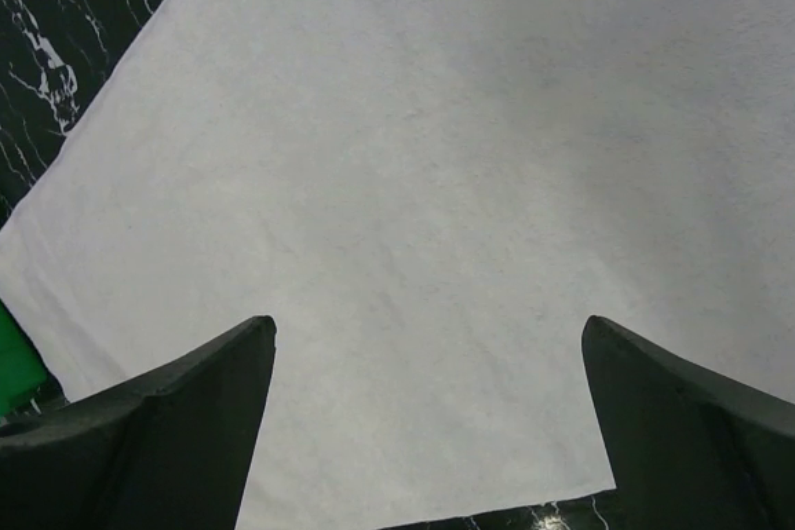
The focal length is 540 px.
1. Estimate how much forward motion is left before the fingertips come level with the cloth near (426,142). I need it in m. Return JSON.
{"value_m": 0.157}
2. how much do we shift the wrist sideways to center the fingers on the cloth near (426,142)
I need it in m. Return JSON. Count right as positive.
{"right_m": -0.002}
